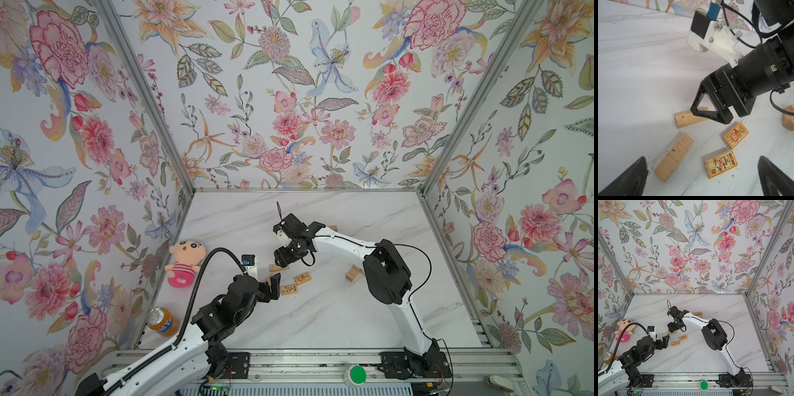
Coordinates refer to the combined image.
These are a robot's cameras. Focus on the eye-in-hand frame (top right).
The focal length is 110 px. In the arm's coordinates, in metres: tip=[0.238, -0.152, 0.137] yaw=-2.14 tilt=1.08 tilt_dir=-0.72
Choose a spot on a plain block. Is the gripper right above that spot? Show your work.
Plain block: pixel (690, 118)
Spot straight below the gripper: (681, 173)
Offset right in the picture ~ 0.010 m
Offset up in the picture ~ 0.091 m
Picture right, in the arm's axes = (cos(yaw), sin(yaw)) = (cos(-2.14), sin(-2.14)) = (-0.539, -0.842)
Picture up, in the arm's axes = (-sin(yaw), cos(yaw)) = (0.842, -0.539)
Move = offset right * picture right + offset up * picture up = 0.010 * (-0.539, -0.842) + 0.091 * (0.842, -0.539) = (0.071, -0.057) m
New position = tip + move = (0.238, -0.152) + (0.071, -0.057) = (0.309, -0.209) m
Distance to move = sqrt(0.071**2 + (-0.057)**2) = 0.091 m
Lined up (within 0.02 m)? 0.091 >= 0.02, so no
